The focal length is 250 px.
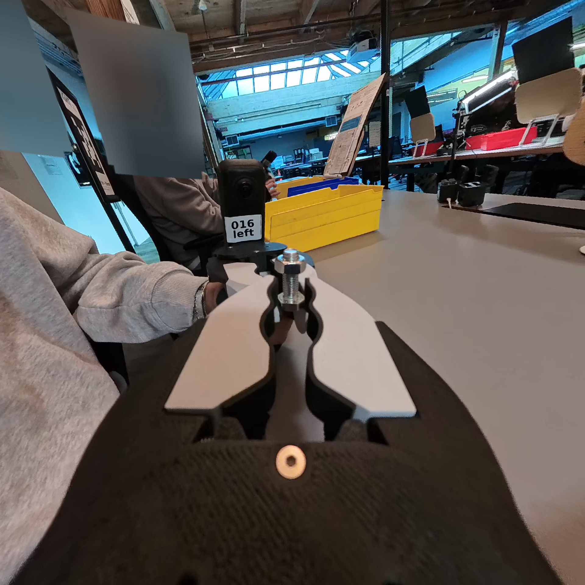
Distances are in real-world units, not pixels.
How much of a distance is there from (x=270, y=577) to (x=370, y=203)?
622mm

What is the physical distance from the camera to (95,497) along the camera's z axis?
0.157 ft

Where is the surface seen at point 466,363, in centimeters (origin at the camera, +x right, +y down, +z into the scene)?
(16.2, 6.6, 22.9)

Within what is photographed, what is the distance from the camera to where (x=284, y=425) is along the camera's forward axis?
207 millimetres

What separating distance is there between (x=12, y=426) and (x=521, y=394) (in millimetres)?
413

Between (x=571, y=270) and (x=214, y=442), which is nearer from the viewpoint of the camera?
(x=214, y=442)

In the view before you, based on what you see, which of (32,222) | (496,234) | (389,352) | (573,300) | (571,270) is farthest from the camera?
(496,234)

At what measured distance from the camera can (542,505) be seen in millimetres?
136

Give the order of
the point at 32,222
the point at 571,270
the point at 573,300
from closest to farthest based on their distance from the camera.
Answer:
the point at 573,300 → the point at 32,222 → the point at 571,270

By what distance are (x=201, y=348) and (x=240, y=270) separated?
12.7 centimetres

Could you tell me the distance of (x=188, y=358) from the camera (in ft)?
0.26

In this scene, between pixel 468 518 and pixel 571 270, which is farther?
pixel 571 270

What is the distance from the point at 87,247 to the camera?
35.9cm

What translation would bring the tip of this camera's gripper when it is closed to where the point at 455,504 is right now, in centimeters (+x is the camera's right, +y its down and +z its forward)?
(3.0, 4.6, -10.0)

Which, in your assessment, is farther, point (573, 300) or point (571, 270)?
point (571, 270)

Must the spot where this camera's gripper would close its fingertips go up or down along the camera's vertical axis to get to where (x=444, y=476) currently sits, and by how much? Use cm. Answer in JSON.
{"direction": "down", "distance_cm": 4.6}

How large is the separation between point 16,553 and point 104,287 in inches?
10.63

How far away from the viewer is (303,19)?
4.41 meters

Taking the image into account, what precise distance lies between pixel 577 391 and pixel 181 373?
0.28m

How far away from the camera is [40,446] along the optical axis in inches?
8.32

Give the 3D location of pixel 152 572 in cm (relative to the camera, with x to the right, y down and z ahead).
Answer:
(-2.1, 4.3, 3.7)

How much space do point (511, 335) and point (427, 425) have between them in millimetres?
265

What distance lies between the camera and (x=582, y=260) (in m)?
0.34

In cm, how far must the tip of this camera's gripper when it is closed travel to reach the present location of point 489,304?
28.2

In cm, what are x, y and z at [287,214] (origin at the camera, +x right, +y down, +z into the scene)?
(-1.1, -16.3, 51.5)

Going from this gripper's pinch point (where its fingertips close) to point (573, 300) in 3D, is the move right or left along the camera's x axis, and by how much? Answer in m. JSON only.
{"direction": "right", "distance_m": 0.314}

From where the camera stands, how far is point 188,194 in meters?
0.95
